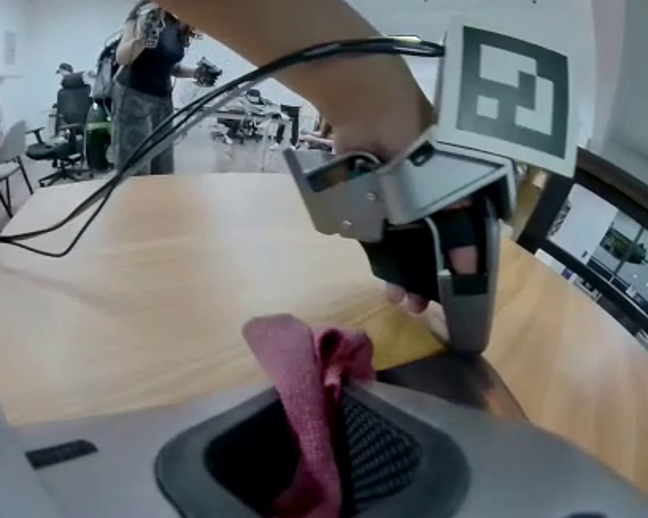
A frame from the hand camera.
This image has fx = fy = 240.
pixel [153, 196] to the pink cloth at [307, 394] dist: 30.0 centimeters
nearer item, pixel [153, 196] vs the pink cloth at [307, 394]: the pink cloth at [307, 394]
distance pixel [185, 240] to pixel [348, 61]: 18.9 centimeters
